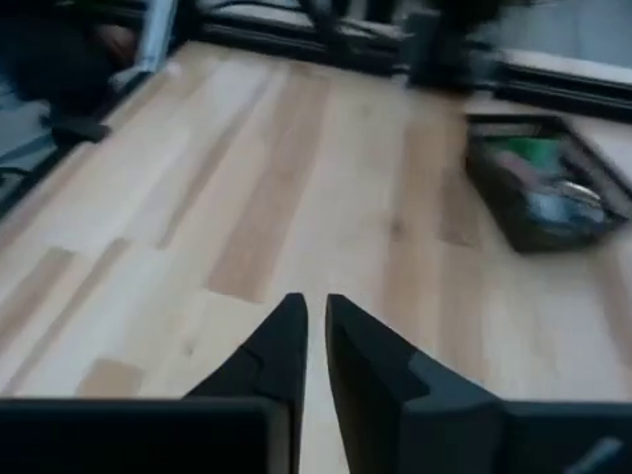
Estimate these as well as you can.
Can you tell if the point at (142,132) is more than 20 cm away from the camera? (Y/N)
Y

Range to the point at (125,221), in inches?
14.3 in

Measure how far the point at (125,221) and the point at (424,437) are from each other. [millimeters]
360 mm

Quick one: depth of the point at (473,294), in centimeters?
36.1 cm

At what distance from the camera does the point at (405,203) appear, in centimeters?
42.6 cm

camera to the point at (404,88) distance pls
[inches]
23.0 in

